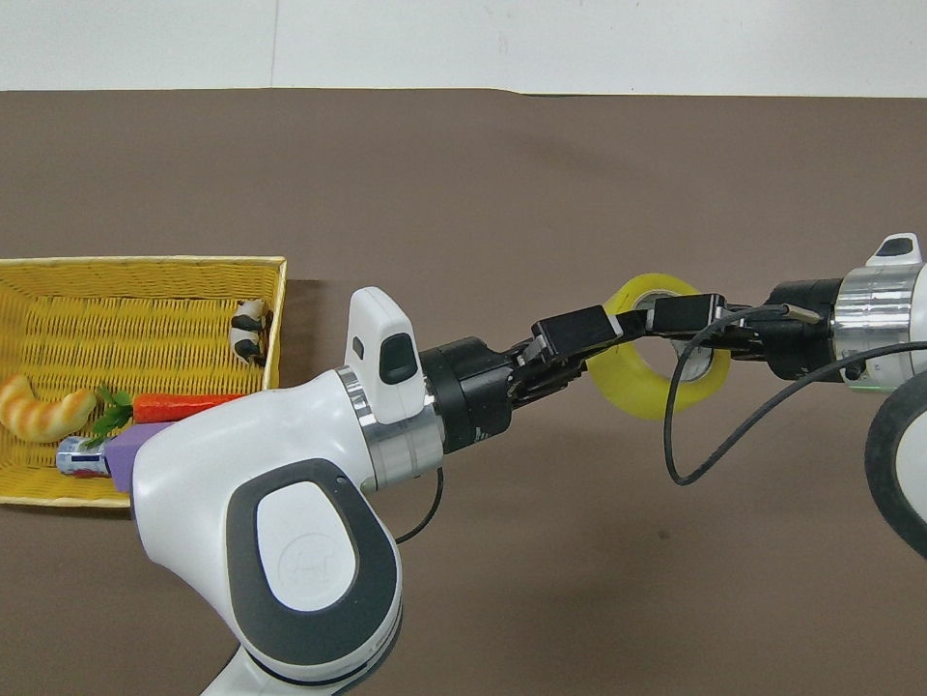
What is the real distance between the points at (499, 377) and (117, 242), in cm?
72.1
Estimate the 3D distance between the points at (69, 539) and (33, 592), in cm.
7.6
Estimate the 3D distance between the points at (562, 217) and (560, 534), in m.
0.419
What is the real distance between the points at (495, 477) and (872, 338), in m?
0.541
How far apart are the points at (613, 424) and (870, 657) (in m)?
0.430
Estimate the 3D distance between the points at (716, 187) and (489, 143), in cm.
32.1
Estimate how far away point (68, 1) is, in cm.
95.6
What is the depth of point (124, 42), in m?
0.940
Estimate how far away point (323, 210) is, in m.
0.899
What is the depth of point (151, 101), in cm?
92.8
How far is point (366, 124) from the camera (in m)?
0.927
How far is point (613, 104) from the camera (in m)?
0.929
